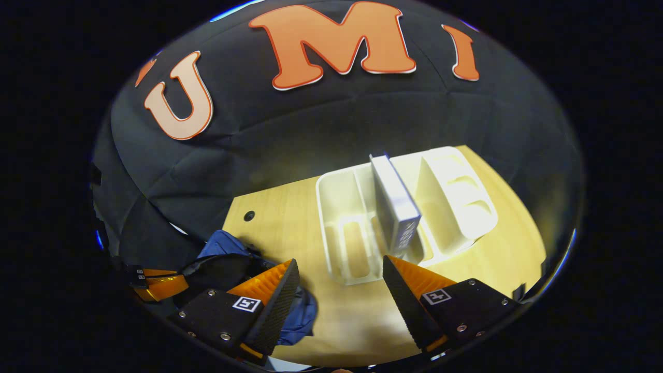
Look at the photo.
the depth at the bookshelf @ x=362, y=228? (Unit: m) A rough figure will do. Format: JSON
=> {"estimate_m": 0.44}
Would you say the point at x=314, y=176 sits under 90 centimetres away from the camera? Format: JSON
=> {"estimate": true}
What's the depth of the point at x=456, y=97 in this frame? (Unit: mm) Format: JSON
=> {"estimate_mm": 344}
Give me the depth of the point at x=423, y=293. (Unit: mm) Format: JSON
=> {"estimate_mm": 67}
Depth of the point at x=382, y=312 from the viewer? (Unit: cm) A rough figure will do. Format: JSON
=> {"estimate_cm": 26}
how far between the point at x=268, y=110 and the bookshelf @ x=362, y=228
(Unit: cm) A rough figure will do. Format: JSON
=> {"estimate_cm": 43}
